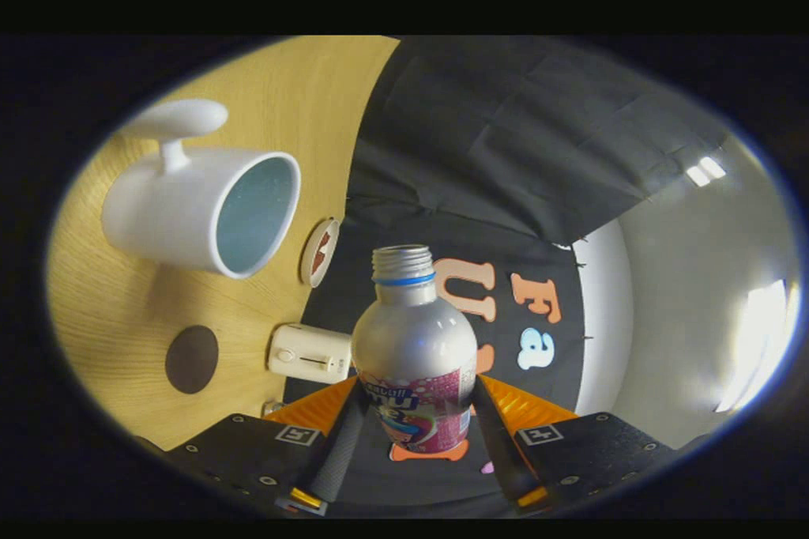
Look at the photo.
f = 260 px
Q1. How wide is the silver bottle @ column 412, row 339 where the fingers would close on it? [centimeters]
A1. From the image, the width of the silver bottle @ column 412, row 339 is estimated at 5.9 cm.

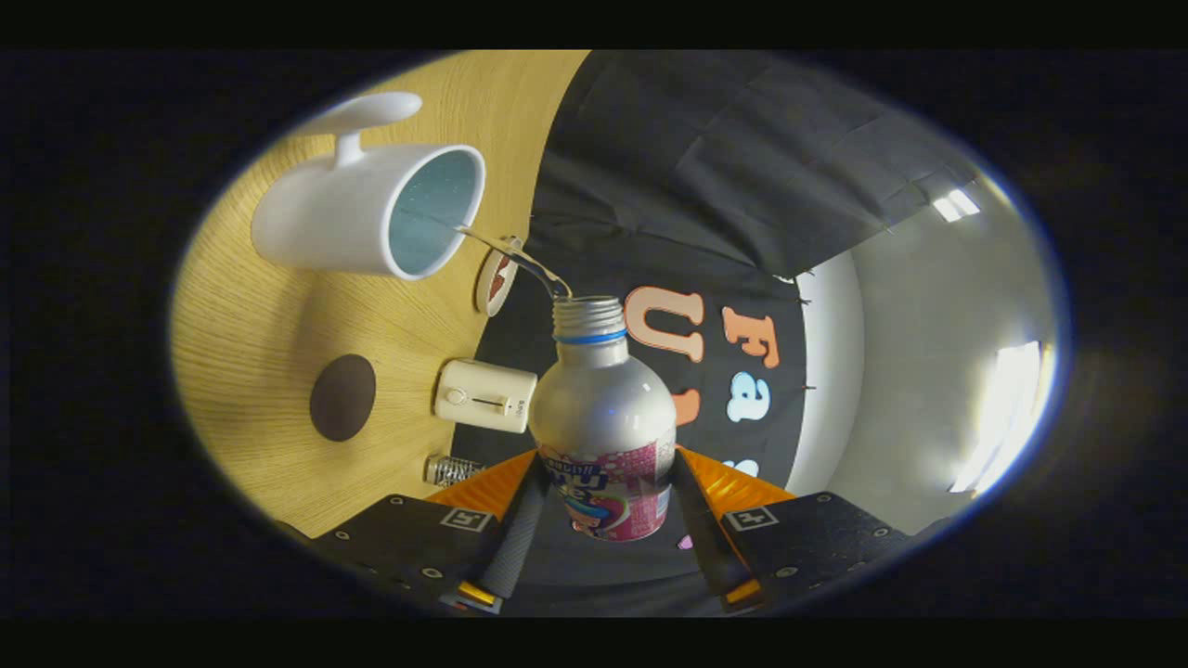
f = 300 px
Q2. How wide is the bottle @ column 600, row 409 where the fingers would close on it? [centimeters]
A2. From the image, the width of the bottle @ column 600, row 409 is estimated at 5.9 cm.

